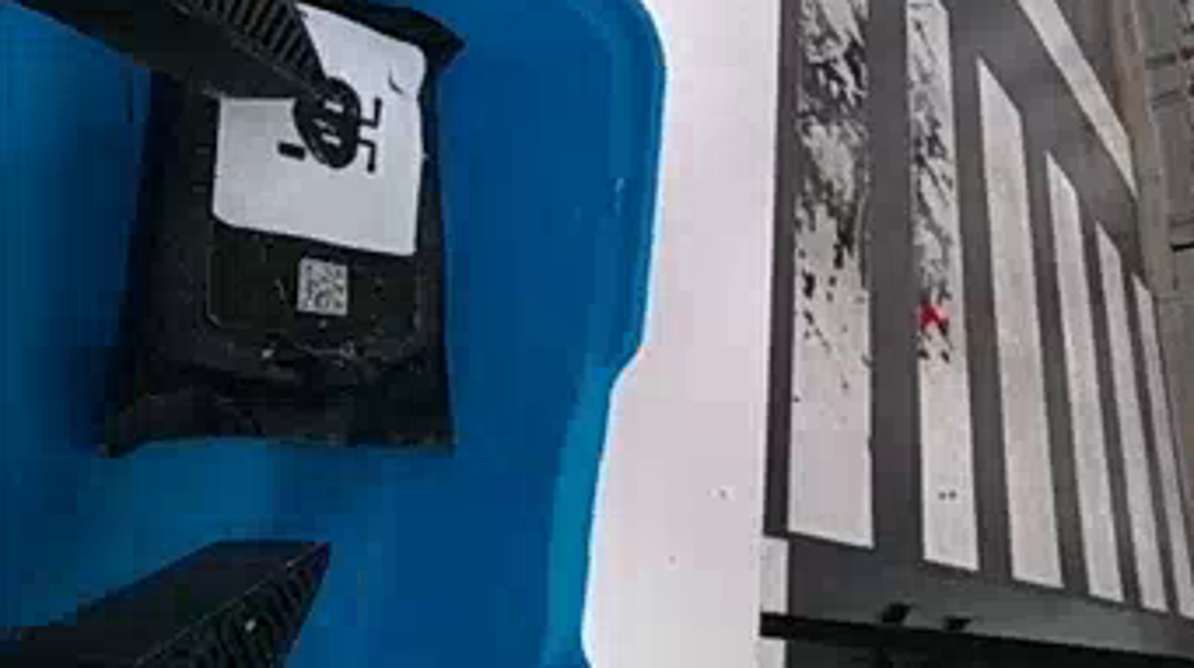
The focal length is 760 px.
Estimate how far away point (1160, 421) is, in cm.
475.9
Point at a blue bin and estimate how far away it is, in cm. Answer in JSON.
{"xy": [439, 652], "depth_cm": 20.2}
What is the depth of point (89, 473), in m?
0.18
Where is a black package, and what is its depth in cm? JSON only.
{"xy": [288, 278], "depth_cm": 19.6}
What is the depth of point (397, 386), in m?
0.22
